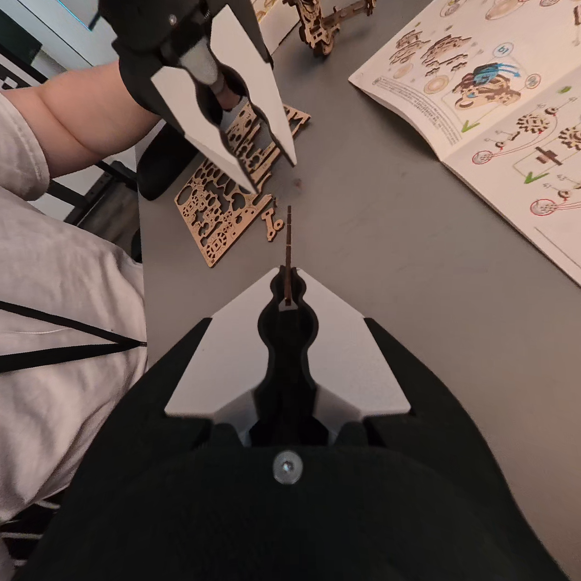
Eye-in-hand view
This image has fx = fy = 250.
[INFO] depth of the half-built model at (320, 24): 0.260 m
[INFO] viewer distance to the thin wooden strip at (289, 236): 0.171 m
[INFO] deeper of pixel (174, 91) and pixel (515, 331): Pixel (174, 91)
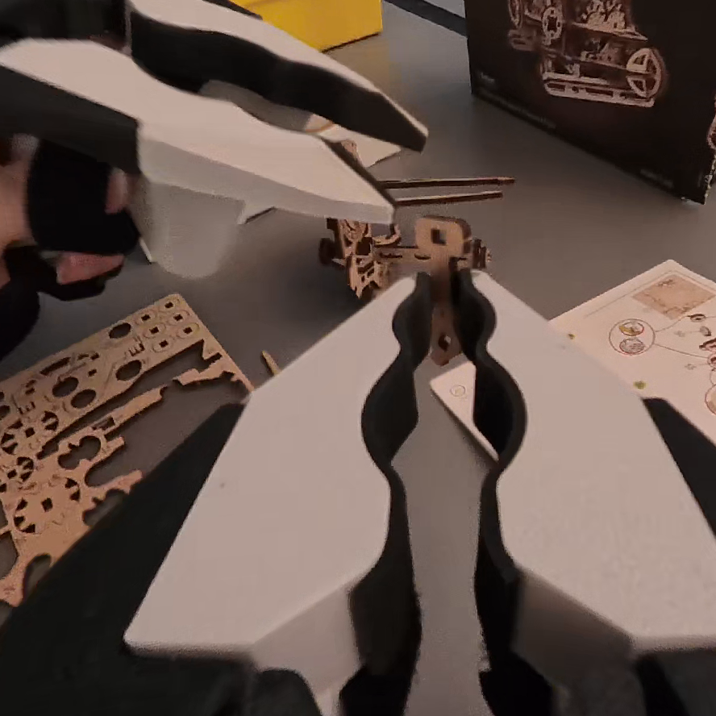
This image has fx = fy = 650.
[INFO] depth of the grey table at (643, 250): 0.311 m
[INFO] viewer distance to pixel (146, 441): 0.284 m
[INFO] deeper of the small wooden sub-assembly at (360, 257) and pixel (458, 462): The small wooden sub-assembly at (360, 257)
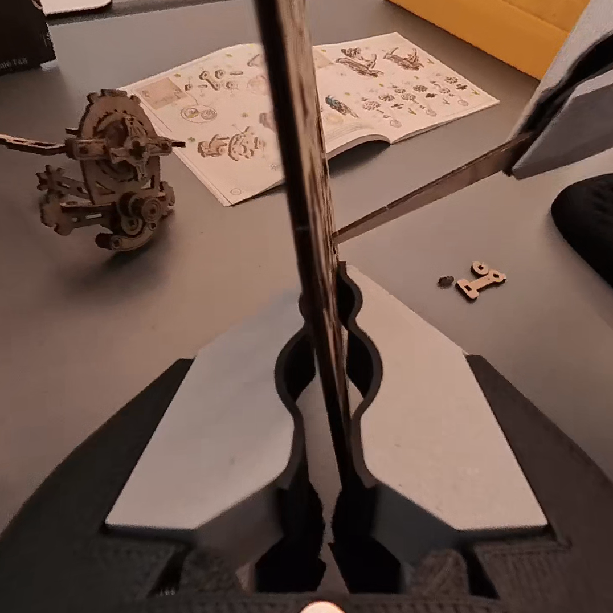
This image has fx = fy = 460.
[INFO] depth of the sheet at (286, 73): 0.060 m
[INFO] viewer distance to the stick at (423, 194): 0.142 m
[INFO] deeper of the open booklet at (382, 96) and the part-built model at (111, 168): The open booklet
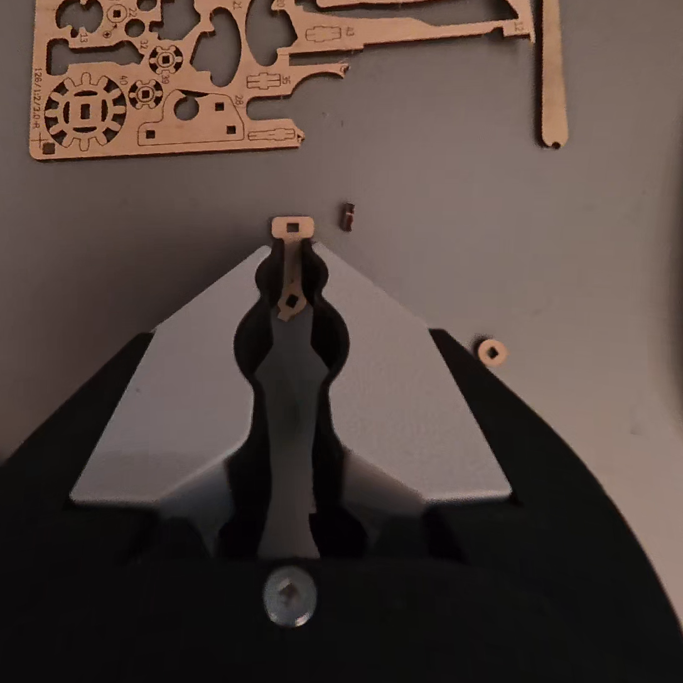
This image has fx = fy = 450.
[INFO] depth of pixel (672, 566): 0.160 m
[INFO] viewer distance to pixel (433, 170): 0.156 m
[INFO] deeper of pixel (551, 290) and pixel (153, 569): Pixel (551, 290)
